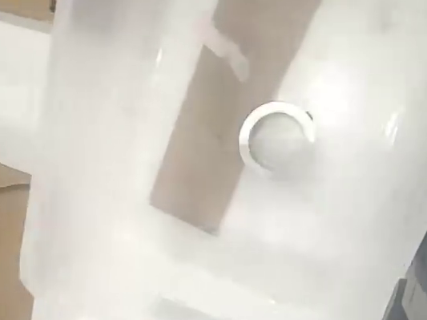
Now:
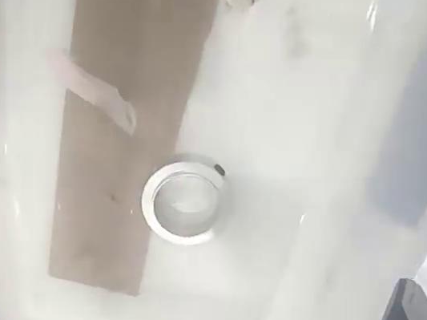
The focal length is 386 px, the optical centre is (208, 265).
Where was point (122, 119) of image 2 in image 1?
[239, 69]
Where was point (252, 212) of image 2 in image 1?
[333, 162]
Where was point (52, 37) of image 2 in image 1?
[202, 5]
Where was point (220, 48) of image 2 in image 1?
[325, 19]
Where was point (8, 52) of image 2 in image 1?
[169, 15]
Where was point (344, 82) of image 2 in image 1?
[424, 51]
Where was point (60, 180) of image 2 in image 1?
[180, 117]
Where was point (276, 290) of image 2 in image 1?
[345, 248]
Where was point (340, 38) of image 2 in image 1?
[423, 16]
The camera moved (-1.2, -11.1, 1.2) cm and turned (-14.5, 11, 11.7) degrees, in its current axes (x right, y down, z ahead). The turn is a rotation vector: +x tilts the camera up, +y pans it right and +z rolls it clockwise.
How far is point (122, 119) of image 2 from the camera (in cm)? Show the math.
Match in image 1: (239, 69)
Lens distortion: small
Without the rotation = (239, 69) rotated by (14.5, -11, -11.7) degrees = (103, -74)
Shift in y = -74 − 119 = -193 px
Pixels from centre = -74 − 265 = -339 px
Depth = (focal length × move down − pixels from centre × move ahead) ÷ shift = (386 × (-11.1) − (-339) × 1.2) ÷ (-193) = (-4284.6 − (-406.8)) ÷ (-193) = -3877.8 ÷ (-193) = 20.1 cm
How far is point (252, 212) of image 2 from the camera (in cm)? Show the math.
Match in image 1: (333, 162)
Lens distortion: small
Without the rotation = (333, 162) rotated by (14.5, -11, -11.7) degrees = (229, 36)
Shift in y = 36 − 212 = -176 px
Pixels from centre = 36 − 265 = -229 px
Depth = (focal length × move down − pixels from centre × move ahead) ÷ shift = (386 × (-11.1) − (-229) × 1.2) ÷ (-176) = (-4284.6 − (-274.8)) ÷ (-176) = -4009.8 ÷ (-176) = 22.8 cm
